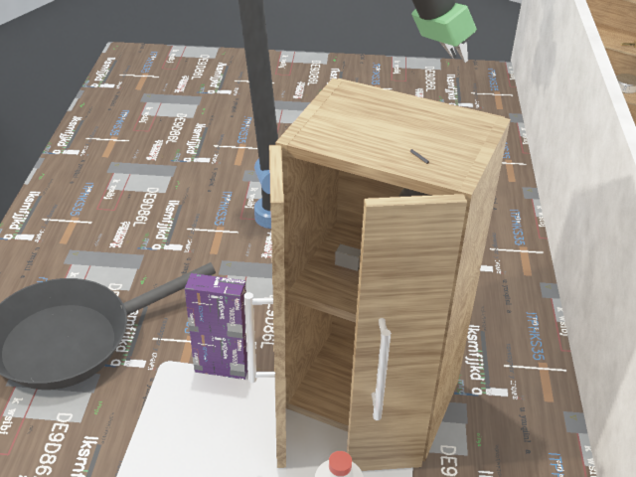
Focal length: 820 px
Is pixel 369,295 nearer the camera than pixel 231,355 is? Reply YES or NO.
YES
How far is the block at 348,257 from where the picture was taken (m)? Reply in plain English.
The distance from the camera to the block at 348,257 is 1.15 metres.
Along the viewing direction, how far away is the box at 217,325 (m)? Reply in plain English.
The camera sees the box at 217,325 at a depth of 1.26 metres.
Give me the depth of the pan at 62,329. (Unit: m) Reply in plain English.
From the lens, the pan at 62,329 is about 1.41 metres away.
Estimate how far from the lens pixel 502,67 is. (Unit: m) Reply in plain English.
The distance from the camera to pixel 502,67 comes out to 2.16 metres.
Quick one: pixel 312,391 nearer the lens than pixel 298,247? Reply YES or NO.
NO
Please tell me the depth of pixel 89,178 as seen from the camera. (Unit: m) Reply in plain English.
From where the picture was taken, pixel 89,178 is about 1.75 metres away.
